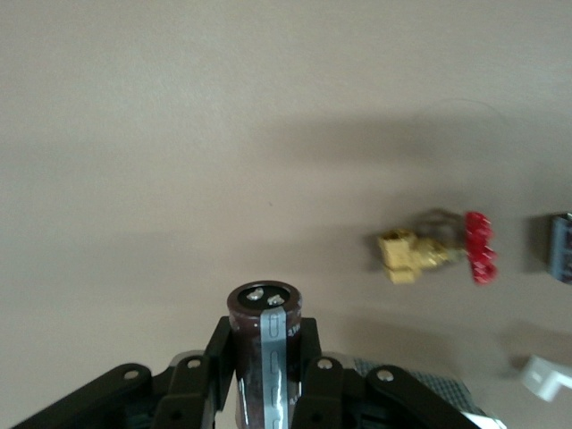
**From this vantage point, how far off is point (134, 306)?**
roughly 30.4 centimetres

**Give me the range from the camera to point (508, 130).**
roughly 24.2 centimetres

**From point (12, 257), how far is point (264, 223)?**
roughly 22.7 centimetres

**camera to point (351, 340) distance pls**
roughly 29.8 centimetres

**Distance of point (164, 83) relative to point (134, 306)?**
roughly 18.9 centimetres

**Point (164, 83) is how far from the camera?**
roughly 25.1 centimetres

**What is the Euclidean distance between point (351, 340) and point (508, 130)?**
roughly 20.3 centimetres

**How far off is point (264, 223) from whoever took this picture?**
roughly 27.4 centimetres

